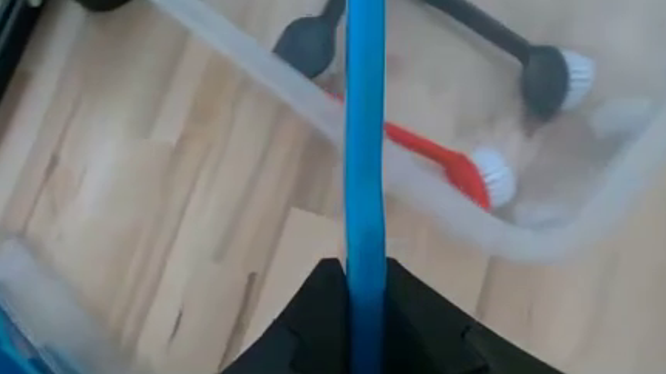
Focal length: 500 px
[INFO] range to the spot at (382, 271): 0.09m
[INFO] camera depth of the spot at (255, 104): 0.37m
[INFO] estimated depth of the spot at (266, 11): 0.38m
